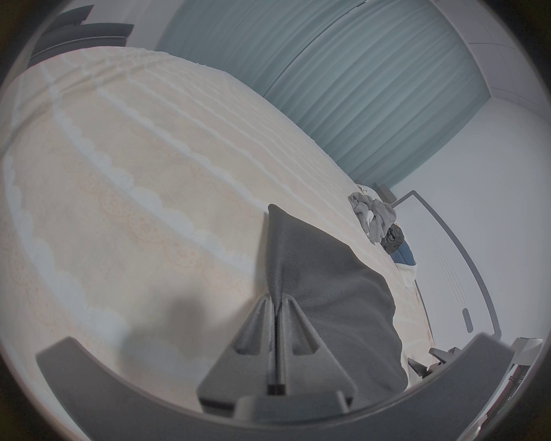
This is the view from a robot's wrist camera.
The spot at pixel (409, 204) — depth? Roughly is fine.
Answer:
114 centimeters
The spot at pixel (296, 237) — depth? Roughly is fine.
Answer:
15 centimeters
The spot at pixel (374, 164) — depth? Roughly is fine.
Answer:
140 centimeters
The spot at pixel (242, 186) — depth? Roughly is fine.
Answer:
16 centimeters
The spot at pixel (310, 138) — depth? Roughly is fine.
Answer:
100 centimeters
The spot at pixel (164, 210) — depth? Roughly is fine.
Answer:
9 centimeters
